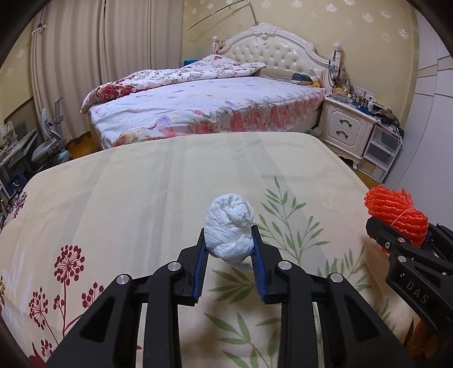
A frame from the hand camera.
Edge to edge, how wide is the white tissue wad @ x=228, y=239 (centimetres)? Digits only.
2.7
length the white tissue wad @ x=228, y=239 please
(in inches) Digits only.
1.6
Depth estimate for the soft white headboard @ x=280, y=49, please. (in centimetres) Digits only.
147.8
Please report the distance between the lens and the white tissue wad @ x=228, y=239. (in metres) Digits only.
0.093
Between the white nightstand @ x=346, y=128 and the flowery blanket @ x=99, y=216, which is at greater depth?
white nightstand
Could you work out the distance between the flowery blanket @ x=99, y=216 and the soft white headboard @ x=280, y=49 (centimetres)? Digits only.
228.0
